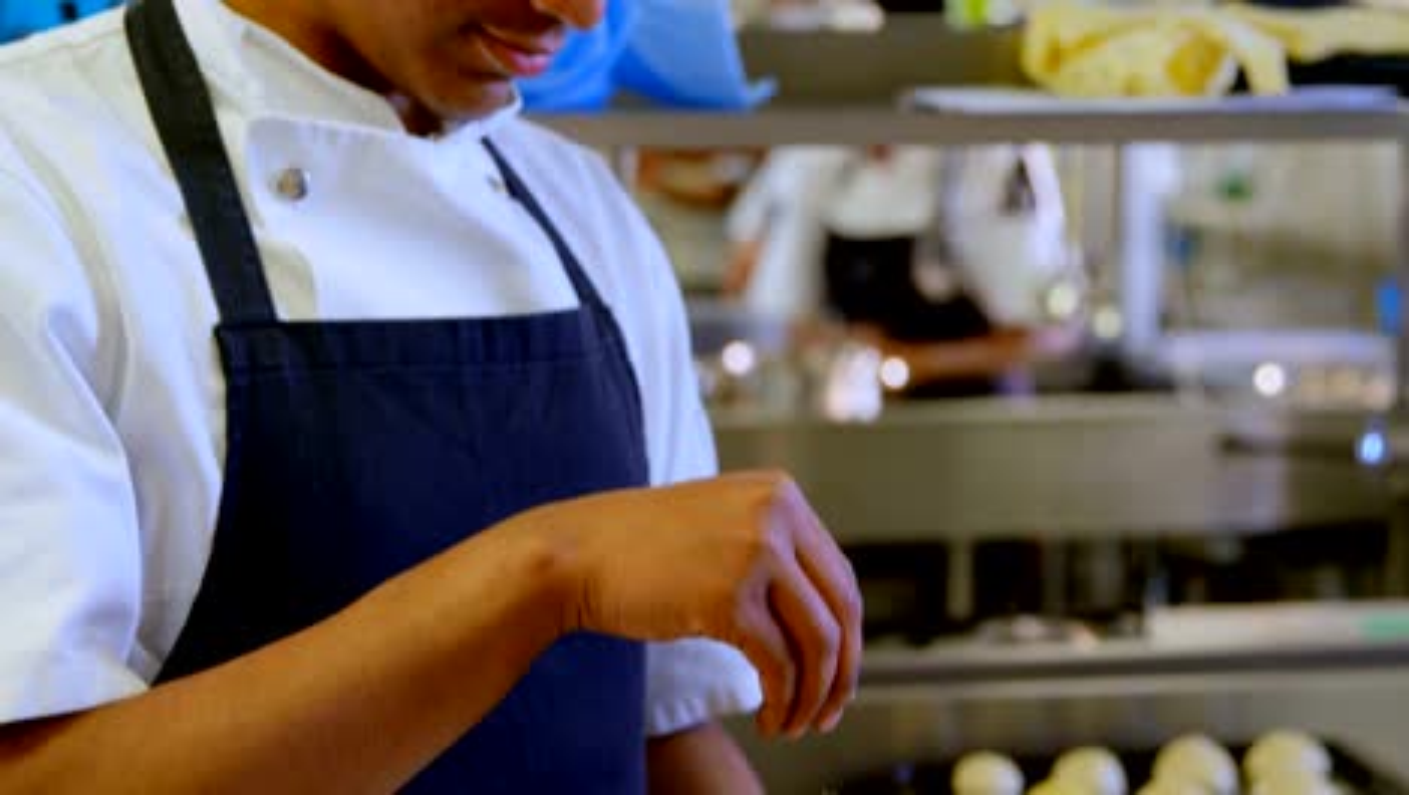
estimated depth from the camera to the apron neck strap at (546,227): 1.637 m
